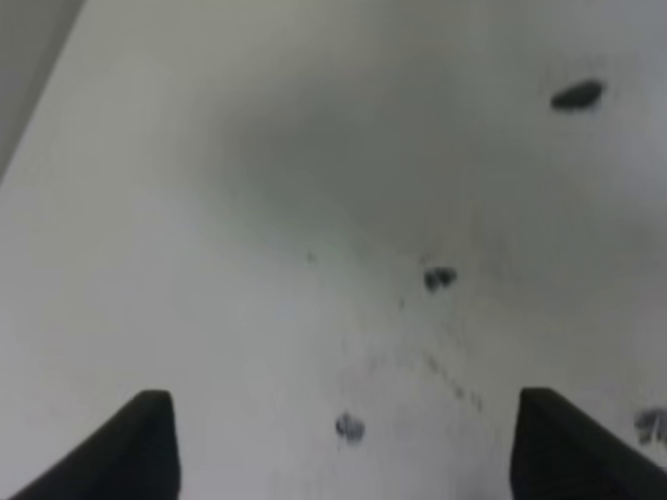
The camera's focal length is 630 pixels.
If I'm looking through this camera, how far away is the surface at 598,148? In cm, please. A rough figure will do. 18
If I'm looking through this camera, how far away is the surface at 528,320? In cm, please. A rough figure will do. 19
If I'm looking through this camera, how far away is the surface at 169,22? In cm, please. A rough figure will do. 25
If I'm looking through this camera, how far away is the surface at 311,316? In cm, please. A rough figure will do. 22
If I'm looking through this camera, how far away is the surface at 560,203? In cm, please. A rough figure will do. 18
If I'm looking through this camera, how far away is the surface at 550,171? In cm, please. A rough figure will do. 19
